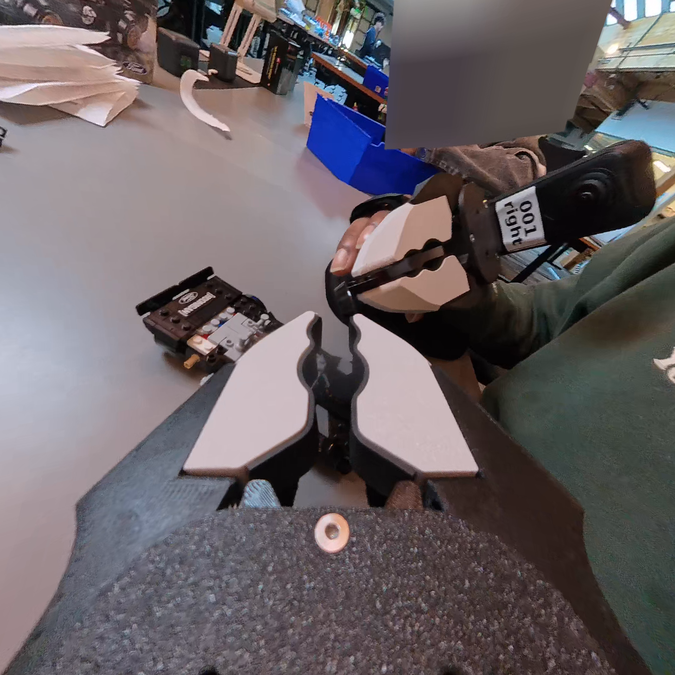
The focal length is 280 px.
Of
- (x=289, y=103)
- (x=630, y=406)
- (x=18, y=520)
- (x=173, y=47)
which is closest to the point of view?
(x=18, y=520)

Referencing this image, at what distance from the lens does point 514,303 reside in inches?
13.75

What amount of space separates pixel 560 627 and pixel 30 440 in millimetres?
194

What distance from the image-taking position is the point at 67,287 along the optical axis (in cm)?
18.4

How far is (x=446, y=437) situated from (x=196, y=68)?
0.878 metres

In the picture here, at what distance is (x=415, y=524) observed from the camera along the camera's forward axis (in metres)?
0.050

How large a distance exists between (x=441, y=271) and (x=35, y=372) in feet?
0.754

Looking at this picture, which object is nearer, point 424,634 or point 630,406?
point 424,634

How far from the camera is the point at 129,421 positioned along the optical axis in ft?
0.498

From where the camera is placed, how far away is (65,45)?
287 mm

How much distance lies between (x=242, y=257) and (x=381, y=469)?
0.866ft

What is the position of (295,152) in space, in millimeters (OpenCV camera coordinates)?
(-87, -383, 586)

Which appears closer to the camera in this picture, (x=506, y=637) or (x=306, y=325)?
(x=506, y=637)

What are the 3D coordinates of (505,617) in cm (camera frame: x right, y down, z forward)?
(2.4, 4.0, 4.0)

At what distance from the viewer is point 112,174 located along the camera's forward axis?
276 mm

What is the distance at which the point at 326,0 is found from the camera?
4931mm

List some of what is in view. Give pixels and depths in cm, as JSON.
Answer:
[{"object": "grey table", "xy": [109, 219], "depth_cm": 23.8}, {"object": "curved white strip", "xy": [190, 96], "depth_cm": 47.3}, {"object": "partly built black Lego car", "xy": [204, 321], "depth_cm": 18.2}, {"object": "green sleeve", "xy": [584, 402], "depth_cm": 20.6}]

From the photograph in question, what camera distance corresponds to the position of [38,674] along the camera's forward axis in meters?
0.038
